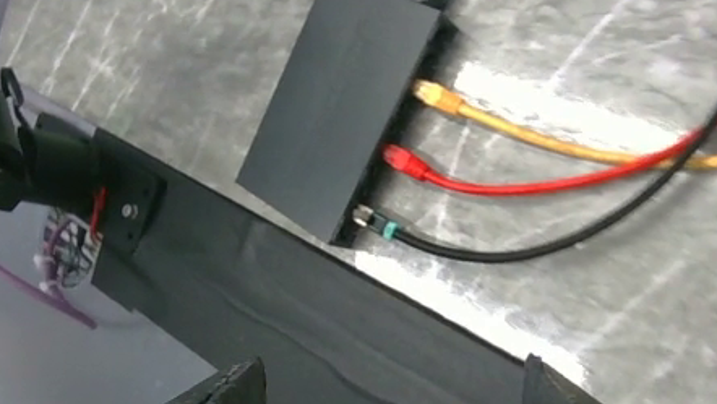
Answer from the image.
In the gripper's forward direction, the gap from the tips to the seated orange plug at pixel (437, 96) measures 25.8cm.
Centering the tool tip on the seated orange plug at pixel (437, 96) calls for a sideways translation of 1.8cm right.
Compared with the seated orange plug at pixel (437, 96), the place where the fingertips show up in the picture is lower.
